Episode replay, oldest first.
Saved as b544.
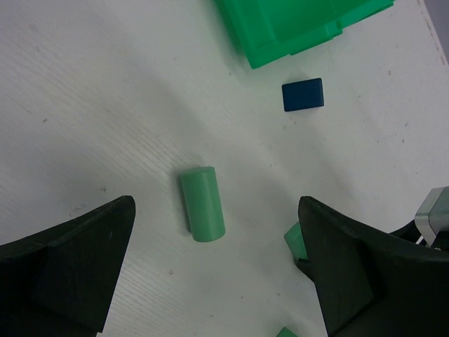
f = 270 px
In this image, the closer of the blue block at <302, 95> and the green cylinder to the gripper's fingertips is the green cylinder.
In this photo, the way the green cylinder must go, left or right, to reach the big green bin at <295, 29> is right.
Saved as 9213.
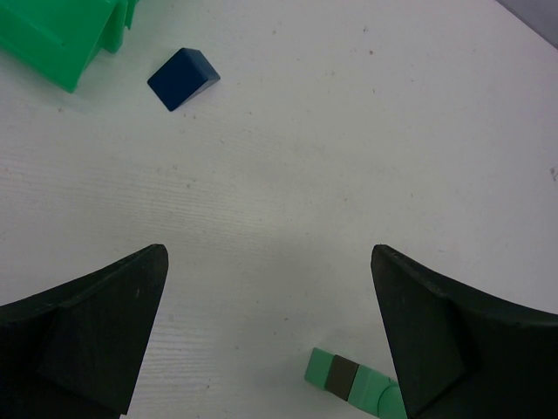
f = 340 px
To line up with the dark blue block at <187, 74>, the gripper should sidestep left.
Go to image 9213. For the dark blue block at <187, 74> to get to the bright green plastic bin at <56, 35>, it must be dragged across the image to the left.
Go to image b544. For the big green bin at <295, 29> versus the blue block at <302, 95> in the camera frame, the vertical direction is up.
